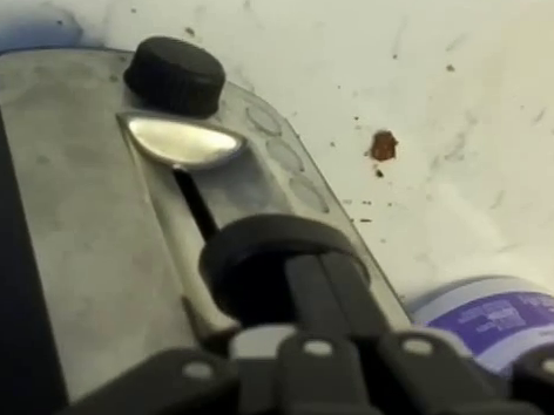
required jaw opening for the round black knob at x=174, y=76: 3 cm
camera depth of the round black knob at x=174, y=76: 24 cm
